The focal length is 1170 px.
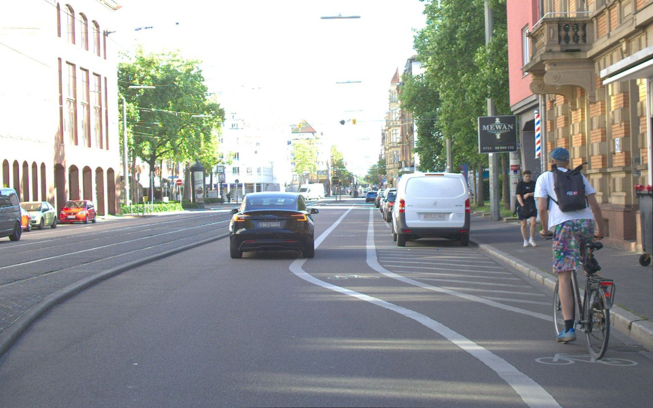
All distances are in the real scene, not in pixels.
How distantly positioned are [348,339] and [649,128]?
1374 centimetres

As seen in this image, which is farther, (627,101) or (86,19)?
(86,19)

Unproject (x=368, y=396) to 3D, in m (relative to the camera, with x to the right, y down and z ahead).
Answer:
(0.33, 1.48, 8.81)

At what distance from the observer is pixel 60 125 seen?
71.2 meters

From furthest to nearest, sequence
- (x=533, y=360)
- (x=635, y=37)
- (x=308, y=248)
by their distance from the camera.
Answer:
(x=308, y=248)
(x=635, y=37)
(x=533, y=360)

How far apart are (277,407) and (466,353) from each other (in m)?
3.38

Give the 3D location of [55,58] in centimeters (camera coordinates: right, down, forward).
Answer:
(-1642, -857, 7125)

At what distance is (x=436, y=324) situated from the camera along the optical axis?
13662 millimetres

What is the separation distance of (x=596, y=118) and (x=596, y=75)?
2158mm

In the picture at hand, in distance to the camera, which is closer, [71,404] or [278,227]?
[71,404]

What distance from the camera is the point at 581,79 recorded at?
89.0 feet

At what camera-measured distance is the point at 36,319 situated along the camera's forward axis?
1330cm

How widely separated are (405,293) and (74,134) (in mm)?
60394

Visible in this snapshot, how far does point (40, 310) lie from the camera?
1426 cm

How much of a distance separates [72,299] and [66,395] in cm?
724

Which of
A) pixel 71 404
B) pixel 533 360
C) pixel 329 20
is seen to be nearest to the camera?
pixel 71 404

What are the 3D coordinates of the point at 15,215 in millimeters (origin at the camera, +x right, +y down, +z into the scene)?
(-10568, 526, 39937)

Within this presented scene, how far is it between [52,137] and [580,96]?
155ft

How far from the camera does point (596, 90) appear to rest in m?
27.1

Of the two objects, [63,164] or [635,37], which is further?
[63,164]

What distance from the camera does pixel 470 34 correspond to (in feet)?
158

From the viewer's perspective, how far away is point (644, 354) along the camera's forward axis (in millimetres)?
11553

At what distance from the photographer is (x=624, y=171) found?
25101 mm
